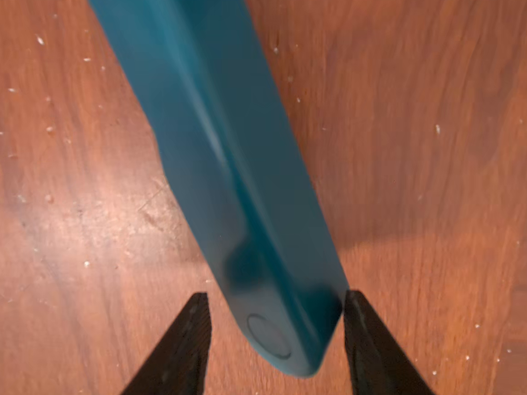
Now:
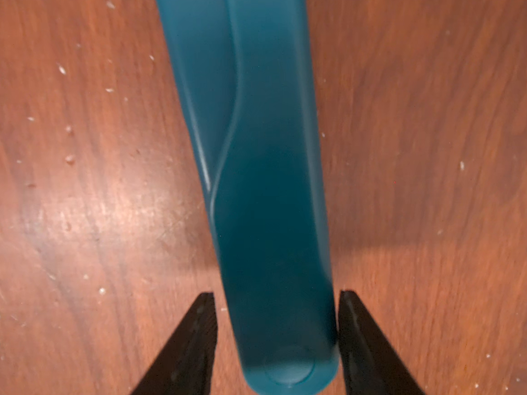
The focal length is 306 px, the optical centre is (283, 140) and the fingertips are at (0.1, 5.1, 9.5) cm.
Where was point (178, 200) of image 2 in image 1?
[158, 170]
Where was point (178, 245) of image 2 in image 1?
[161, 216]
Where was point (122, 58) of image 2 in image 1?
[98, 27]
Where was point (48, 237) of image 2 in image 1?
[32, 210]
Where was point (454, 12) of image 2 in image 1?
out of view
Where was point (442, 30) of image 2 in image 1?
out of view
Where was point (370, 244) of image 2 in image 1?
[351, 211]
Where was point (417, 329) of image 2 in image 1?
[403, 299]
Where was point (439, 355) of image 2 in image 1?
[427, 326]
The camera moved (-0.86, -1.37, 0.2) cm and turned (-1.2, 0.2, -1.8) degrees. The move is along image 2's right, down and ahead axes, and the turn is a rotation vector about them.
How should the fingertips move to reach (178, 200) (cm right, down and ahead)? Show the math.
Same point in image 1: (158, 170)
Lens distortion: small
Without the rotation = (158, 170) rotated by (1.2, -0.2, 1.8) degrees = (156, 160)
Disparity in y = 160 - 200 = -40 px
Pixels from centre = 160 - 140 = 20 px
Depth = (focal length × move down - pixels from centre × move ahead) / disparity = (306 × (-1.37) - 20 × 0.2) / (-40) = (-419.22 - 4) / (-40) = -423.22 / (-40) = 10.6 cm
Right of the camera = (x - centre x) × depth / focal length = (178 - 283) × 10.6 / 306 = -3.6 cm
Down from the camera = (y - centre y) × depth / focal length = (200 - 140) × 10.6 / 306 = 2.1 cm
From the fingertips = (right, down, depth) - fingertips = (-3.6, 2.1, 10.6) - (0.1, 5.1, 9.5) = (-3.7, -3.0, 1.1) cm
Is that point where the fingertips would close? no
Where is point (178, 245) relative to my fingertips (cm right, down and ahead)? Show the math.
Same point in image 1: (161, 216)
Lens distortion: small
Without the rotation = (161, 216) rotated by (1.2, -0.2, 1.8) degrees = (158, 205)
Disparity in y = 205 - 245 = -40 px
Pixels from centre = 205 - 140 = 65 px
Depth = (focal length × move down - pixels from centre × move ahead) / disparity = (306 × (-1.37) - 65 × 0.2) / (-40) = (-419.22 - 13) / (-40) = -432.22 / (-40) = 10.8 cm
Right of the camera ≈ -3.7 cm
Down from the camera ≈ 3.5 cm
From the fingertips = (right, down, depth) - fingertips = (-3.7, 3.5, 10.8) - (0.1, 5.1, 9.5) = (-3.8, -1.6, 1.3) cm
Is that point where the fingertips would close? no
